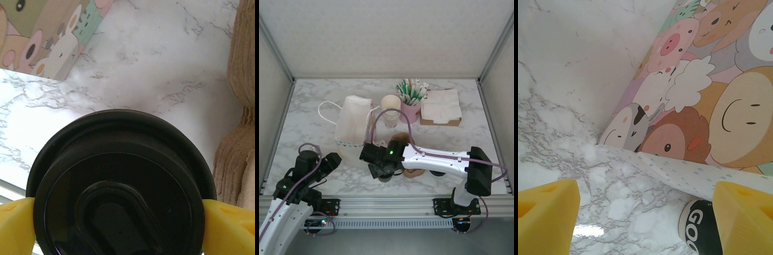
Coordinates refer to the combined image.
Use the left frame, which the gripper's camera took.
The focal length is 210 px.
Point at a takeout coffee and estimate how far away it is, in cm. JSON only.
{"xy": [119, 186], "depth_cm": 8.2}
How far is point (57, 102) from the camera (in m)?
0.204
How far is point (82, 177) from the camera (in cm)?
8.3
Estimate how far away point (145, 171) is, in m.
0.082
